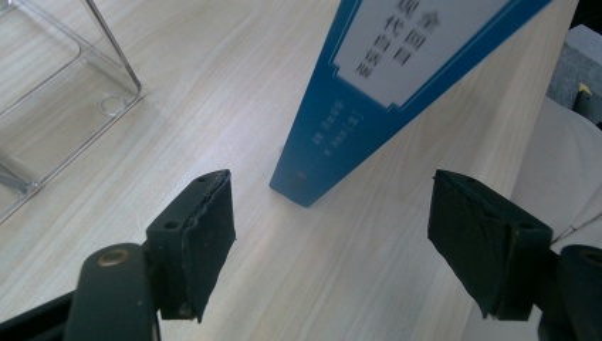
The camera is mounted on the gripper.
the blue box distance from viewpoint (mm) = 66
